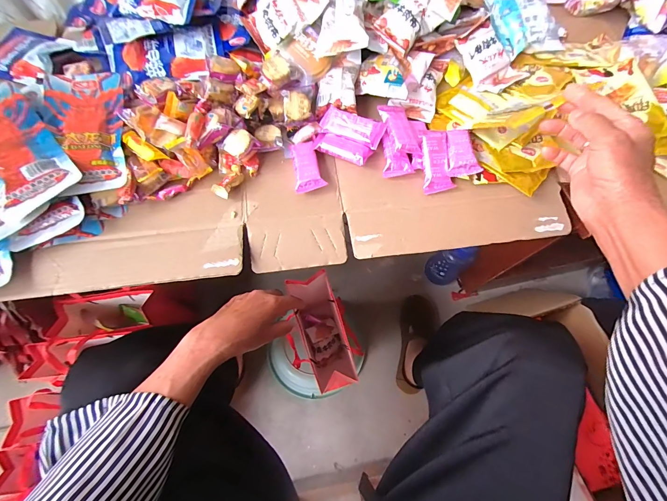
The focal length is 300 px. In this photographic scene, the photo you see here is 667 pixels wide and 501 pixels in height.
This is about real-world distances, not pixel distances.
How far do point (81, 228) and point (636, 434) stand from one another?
63.6 cm

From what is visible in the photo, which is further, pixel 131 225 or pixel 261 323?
pixel 131 225

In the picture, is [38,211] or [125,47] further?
[125,47]

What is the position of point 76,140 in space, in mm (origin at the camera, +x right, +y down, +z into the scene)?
(-355, -152, 422)

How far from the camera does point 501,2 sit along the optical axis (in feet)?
1.719

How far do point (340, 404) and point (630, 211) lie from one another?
70.4 centimetres

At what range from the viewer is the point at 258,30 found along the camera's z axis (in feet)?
1.648

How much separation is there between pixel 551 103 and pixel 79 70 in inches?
28.39

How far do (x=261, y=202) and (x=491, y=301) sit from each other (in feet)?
2.051

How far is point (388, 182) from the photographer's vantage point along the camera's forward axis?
45.4cm

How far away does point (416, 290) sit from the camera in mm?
911

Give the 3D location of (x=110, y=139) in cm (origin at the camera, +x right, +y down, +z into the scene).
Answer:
(-31.9, -15.8, 43.6)

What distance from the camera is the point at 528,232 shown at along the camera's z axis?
0.435 meters

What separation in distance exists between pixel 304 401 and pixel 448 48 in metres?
0.809

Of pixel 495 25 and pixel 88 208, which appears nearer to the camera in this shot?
pixel 88 208

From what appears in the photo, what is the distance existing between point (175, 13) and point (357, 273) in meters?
0.692

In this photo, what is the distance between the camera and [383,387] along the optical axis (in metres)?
0.788

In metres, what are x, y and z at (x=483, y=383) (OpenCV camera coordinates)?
(0.183, 0.162, 0.372)

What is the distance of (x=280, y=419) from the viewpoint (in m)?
0.750

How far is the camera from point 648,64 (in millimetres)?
513

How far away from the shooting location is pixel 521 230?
0.436 meters

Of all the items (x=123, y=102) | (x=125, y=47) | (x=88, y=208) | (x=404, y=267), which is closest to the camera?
(x=88, y=208)

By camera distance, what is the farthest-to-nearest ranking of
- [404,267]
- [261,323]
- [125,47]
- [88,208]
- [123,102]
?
1. [404,267]
2. [125,47]
3. [123,102]
4. [88,208]
5. [261,323]
